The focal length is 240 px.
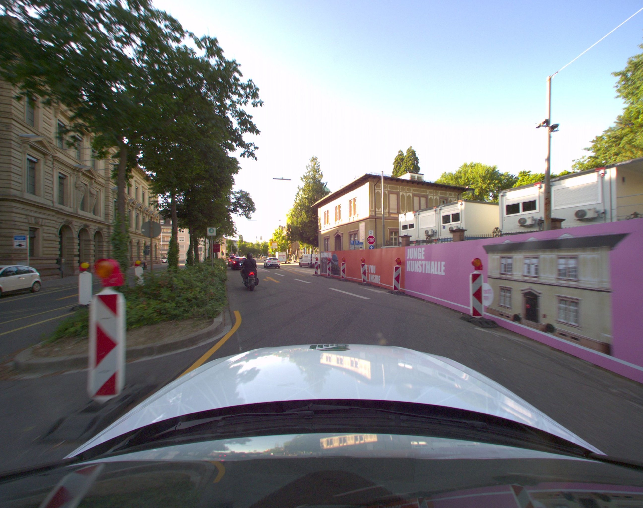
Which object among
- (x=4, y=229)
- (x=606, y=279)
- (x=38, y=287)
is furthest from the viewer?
(x=4, y=229)

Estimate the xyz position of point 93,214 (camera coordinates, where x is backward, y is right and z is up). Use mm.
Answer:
(-26108, -25255, 4062)

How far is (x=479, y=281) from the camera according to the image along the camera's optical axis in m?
5.74

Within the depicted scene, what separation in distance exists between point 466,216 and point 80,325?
20.7 m

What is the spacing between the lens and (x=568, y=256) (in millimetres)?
3785

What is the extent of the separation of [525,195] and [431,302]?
1174cm

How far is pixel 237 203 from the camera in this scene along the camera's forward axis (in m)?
22.3

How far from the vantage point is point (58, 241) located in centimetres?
2048

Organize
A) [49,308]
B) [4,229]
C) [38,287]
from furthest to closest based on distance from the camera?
[4,229] → [38,287] → [49,308]

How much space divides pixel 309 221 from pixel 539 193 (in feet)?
110

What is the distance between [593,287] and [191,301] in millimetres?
7648

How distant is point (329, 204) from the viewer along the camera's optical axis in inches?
1487

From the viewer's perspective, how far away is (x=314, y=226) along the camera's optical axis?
42.5 m

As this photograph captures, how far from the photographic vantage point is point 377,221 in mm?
27390

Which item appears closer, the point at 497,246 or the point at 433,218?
the point at 497,246

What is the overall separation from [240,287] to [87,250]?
2466cm

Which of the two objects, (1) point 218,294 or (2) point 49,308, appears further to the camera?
(2) point 49,308

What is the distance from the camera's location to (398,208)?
2861 cm

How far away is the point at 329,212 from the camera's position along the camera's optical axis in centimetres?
3754

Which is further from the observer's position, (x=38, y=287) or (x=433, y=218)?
(x=433, y=218)

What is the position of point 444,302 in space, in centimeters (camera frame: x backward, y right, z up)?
(-745, 368, -154)

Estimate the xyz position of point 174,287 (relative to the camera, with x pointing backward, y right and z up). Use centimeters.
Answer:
(-629, -397, -89)

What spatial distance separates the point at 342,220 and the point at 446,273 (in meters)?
26.6
